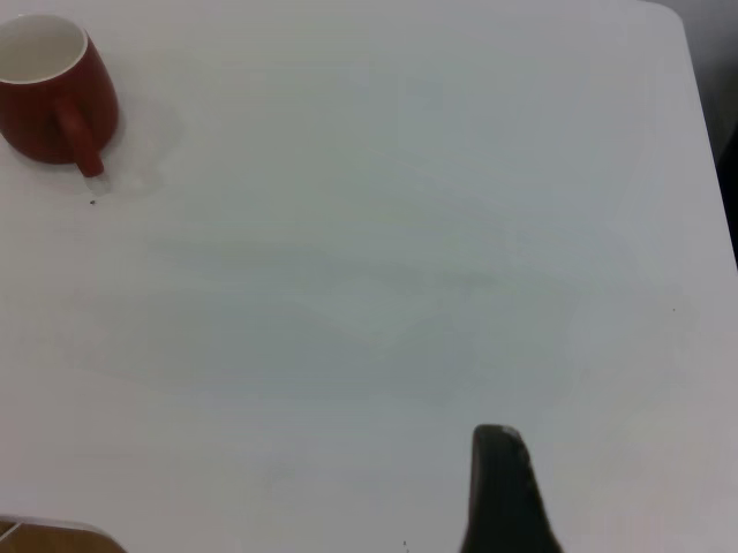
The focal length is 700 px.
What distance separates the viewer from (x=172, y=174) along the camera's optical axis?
0.576 m

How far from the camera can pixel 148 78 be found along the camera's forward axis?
0.626 meters

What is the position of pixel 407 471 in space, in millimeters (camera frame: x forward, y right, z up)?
(465, 30, -125)

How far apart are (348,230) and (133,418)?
212mm

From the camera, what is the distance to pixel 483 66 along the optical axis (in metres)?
0.655

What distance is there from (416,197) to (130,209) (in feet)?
0.751

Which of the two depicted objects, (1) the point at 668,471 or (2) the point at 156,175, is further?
(2) the point at 156,175

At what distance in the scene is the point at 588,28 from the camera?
2.253ft

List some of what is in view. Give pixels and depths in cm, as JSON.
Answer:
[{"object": "red cup", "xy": [45, 99], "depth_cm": 50.7}]

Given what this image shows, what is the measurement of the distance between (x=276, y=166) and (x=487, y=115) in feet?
0.635

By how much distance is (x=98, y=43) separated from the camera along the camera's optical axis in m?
0.645

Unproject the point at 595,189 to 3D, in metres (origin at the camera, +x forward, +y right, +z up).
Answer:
(0.589, 0.194, 0.078)

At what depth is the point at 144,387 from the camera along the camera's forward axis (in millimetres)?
485

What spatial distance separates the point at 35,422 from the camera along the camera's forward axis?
470 mm

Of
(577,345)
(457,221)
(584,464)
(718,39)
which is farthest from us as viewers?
(718,39)

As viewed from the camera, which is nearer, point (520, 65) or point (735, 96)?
point (520, 65)

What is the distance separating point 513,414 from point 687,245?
0.691 feet

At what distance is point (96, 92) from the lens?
1.780 ft
